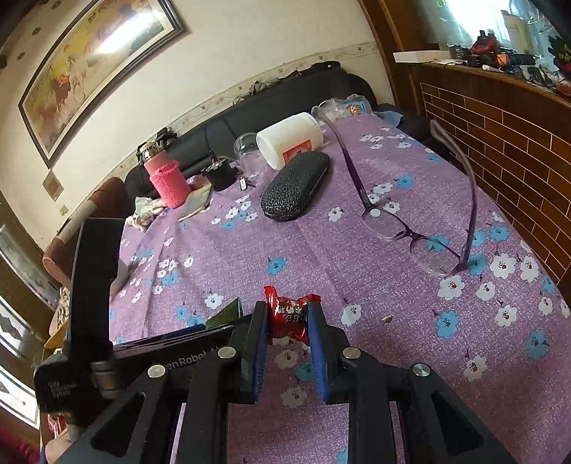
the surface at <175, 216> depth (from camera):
20.1 in
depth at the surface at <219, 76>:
51.1 in
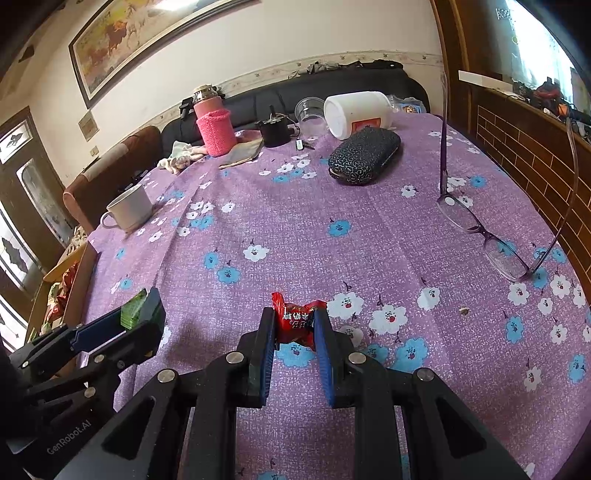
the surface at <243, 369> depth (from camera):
2.9 in
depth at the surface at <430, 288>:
5.8 in
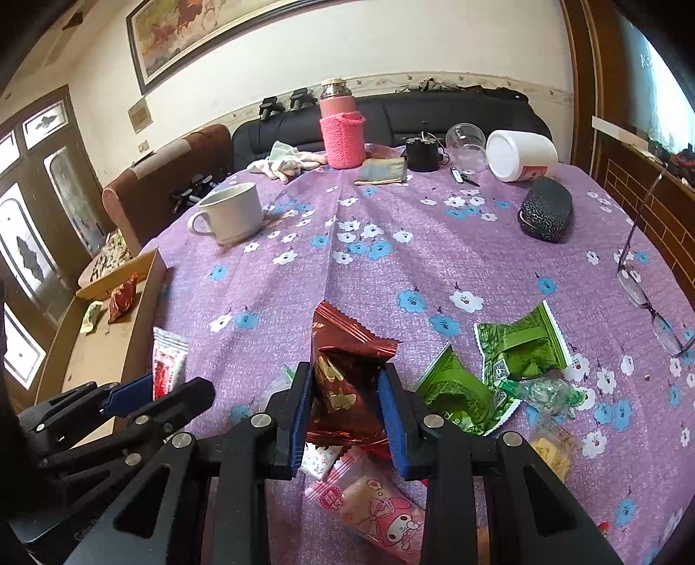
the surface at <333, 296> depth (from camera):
8.9 in
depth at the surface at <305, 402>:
3.7 in
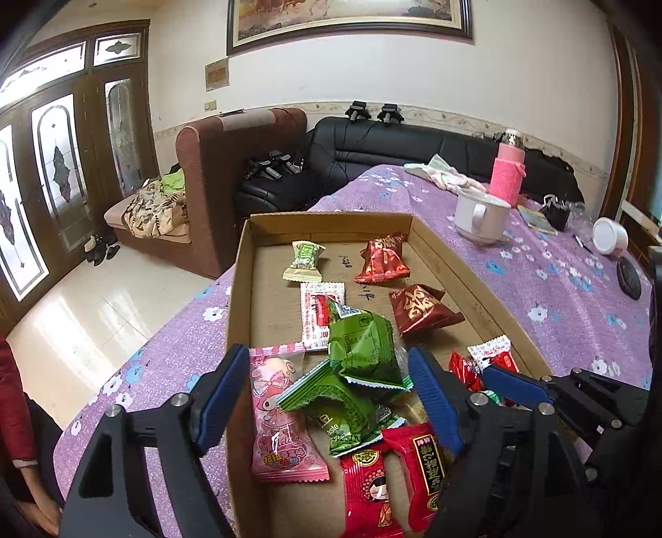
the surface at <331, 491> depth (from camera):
4.1 in
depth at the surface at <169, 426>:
2.2 in
